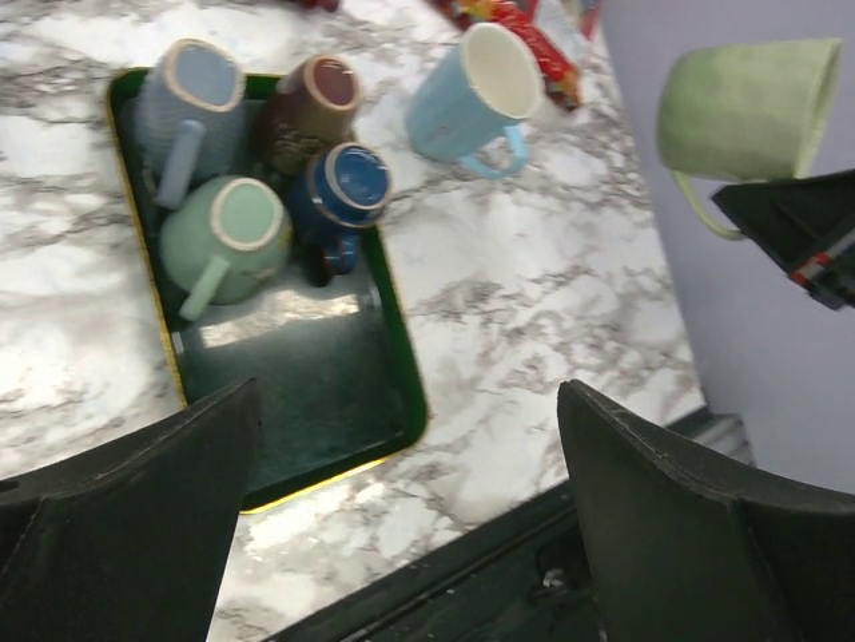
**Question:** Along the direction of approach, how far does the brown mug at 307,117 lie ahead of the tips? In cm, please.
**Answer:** About 26.5cm.

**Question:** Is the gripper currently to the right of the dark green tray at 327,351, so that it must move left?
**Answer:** yes

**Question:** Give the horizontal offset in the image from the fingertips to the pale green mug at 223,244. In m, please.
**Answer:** Looks like 0.124m left.

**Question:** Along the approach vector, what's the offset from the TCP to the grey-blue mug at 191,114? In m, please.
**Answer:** The grey-blue mug at 191,114: 0.215m.

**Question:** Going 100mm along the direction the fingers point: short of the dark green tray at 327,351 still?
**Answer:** yes

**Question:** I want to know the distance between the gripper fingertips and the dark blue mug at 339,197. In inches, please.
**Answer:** About 9.4in.

